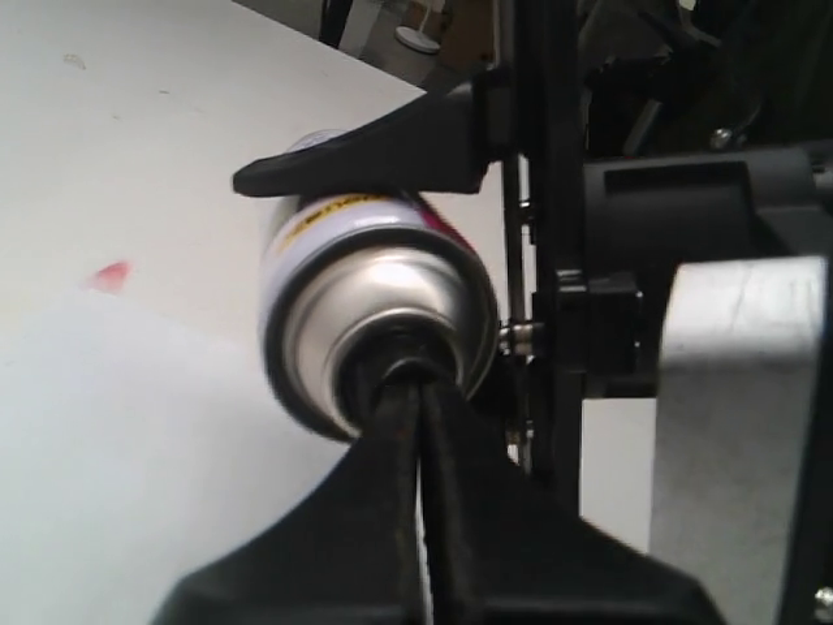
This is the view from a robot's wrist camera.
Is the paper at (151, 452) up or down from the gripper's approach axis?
down
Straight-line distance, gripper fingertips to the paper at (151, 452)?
around 19.9 centimetres
